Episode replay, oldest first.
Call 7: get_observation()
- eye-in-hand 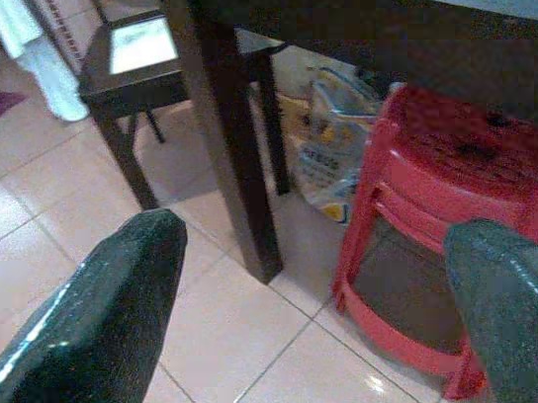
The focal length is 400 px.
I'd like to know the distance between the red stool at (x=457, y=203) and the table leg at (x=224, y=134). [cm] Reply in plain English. Just about 33.0 cm.
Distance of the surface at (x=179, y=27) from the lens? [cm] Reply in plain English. Approximately 48.5 cm.
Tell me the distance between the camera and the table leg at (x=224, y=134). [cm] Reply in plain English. I'd estimate 59.5 cm.
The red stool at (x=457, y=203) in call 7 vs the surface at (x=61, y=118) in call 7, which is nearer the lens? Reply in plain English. It looks like the red stool at (x=457, y=203) in call 7 is nearer.
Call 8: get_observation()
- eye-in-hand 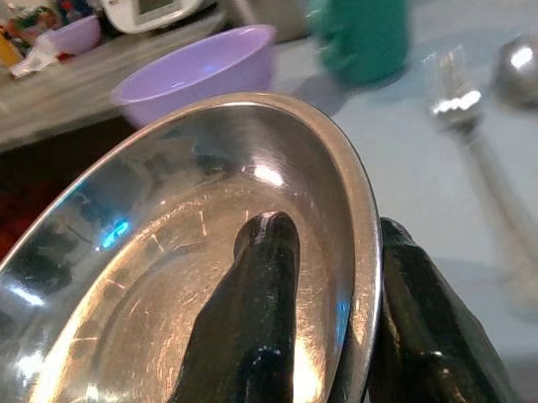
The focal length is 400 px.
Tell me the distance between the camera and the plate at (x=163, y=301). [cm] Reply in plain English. It's roughly 16.0 cm from the lens.
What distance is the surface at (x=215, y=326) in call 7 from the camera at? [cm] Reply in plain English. About 87.6 cm from the camera.
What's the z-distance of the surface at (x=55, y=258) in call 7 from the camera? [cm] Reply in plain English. It's roughly 107.7 cm from the lens.
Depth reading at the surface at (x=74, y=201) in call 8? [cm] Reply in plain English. Around 18.4 cm.
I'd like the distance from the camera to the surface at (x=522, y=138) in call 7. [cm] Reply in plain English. The surface at (x=522, y=138) in call 7 sits about 46.2 cm away.
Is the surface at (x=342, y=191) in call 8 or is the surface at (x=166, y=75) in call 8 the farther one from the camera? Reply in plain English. The more distant is the surface at (x=166, y=75) in call 8.
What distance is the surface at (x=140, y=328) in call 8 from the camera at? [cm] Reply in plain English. 15.8 cm or so.
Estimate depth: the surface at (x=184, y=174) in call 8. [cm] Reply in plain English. 18.3 cm from the camera.
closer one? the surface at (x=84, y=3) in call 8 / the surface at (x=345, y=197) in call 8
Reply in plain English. The surface at (x=345, y=197) in call 8 sits closer.
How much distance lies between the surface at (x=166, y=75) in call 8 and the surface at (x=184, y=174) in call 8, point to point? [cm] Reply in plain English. About 22.8 cm.
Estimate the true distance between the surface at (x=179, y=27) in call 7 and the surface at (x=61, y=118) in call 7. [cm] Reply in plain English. Straight line: 123.6 cm.
